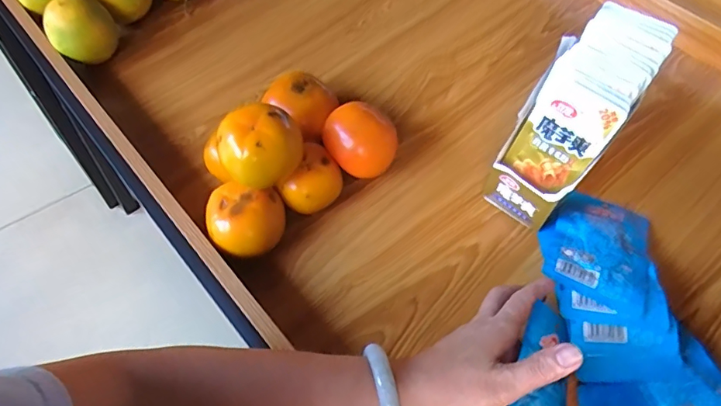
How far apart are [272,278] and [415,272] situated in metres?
0.148

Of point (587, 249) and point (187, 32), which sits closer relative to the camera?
point (587, 249)

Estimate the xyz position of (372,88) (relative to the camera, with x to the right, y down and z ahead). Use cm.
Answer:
(1.5, -14.5, 61.8)

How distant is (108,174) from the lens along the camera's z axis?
115.0cm

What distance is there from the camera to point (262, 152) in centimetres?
45.5

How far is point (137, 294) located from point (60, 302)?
0.651ft

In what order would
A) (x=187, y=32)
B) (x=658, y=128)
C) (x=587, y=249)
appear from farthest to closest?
(x=187, y=32), (x=658, y=128), (x=587, y=249)

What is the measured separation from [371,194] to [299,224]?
0.087m

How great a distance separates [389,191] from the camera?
1.802 feet

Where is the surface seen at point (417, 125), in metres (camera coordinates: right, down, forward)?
(0.069, -0.094, 0.590)

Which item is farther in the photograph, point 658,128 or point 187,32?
point 187,32

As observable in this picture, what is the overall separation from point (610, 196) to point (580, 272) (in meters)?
0.137

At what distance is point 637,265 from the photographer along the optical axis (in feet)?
1.485

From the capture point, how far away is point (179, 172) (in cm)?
58.3

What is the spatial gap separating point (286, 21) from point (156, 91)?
0.664 feet

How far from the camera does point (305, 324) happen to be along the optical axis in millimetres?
483

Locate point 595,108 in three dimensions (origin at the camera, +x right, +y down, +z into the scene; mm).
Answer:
(205, -83, 427)

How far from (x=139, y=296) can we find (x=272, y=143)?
3.615 ft

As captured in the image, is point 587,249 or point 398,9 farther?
point 398,9

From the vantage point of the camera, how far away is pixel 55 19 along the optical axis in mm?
596

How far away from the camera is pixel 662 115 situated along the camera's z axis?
578 millimetres

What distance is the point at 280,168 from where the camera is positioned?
1.561 ft

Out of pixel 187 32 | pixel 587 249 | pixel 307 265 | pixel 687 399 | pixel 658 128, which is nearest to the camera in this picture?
pixel 687 399
